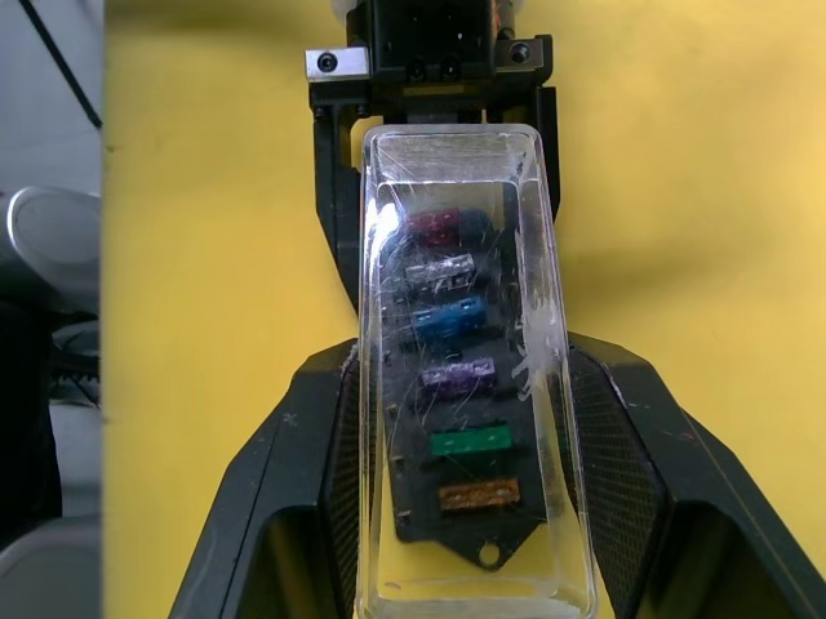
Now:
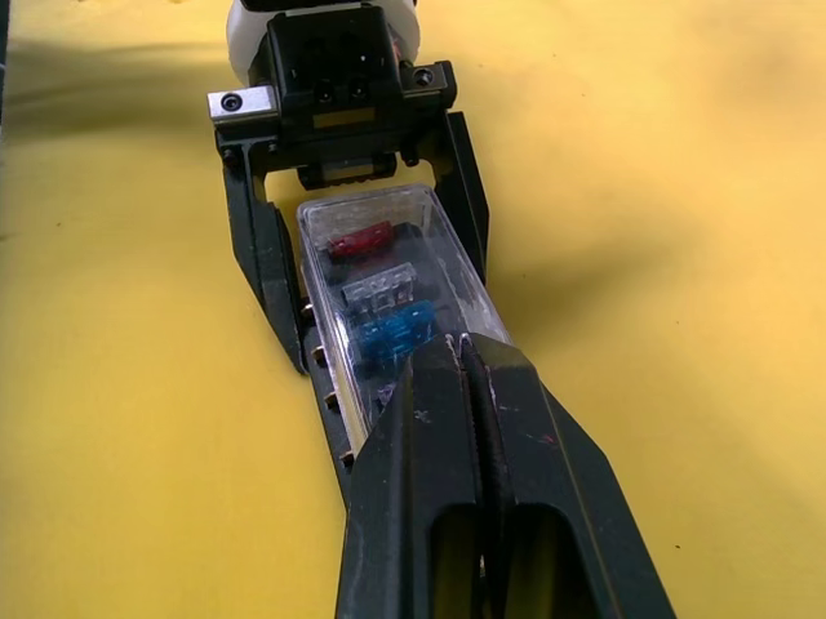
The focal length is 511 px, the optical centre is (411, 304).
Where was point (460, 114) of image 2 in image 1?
[552, 89]
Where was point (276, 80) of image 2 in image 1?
[372, 46]
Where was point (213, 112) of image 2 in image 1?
[309, 71]
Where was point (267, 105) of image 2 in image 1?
[361, 68]
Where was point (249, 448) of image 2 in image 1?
hidden
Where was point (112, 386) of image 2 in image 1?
[204, 309]
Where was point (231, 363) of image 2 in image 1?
[304, 305]
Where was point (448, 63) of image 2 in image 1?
[549, 39]
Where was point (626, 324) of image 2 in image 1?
[669, 326]
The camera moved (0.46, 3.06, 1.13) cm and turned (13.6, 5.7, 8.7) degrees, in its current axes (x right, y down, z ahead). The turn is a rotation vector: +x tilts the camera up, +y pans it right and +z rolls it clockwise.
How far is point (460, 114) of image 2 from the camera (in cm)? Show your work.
Match in image 1: (552, 89)
Lens distortion: small
With the camera's turn undone = (552, 89) rotated by (-13.6, -5.7, -8.7) degrees = (469, 210)
Disparity in y = 210 - 114 = 96 px
Pixels from centre = 210 - 304 = -94 px
Depth = (focal length · move down - pixels from centre · move ahead) / disparity = (511 · 3.06 - (-94) · 1.13) / 96 = (1563.66 - (-106.22)) / 96 = 1669.88 / 96 = 17.4 cm
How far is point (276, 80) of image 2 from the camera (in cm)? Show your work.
Match in image 1: (372, 46)
Lens distortion: small
With the camera's turn undone = (372, 46) rotated by (-13.6, -5.7, -8.7) degrees = (298, 193)
Disparity in y = 193 - 80 = 113 px
Pixels from centre = 193 - 304 = -111 px
Depth = (focal length · move down - pixels from centre · move ahead) / disparity = (511 · 3.06 - (-111) · 1.13) / 113 = (1563.66 - (-125.43)) / 113 = 1689.09 / 113 = 14.9 cm
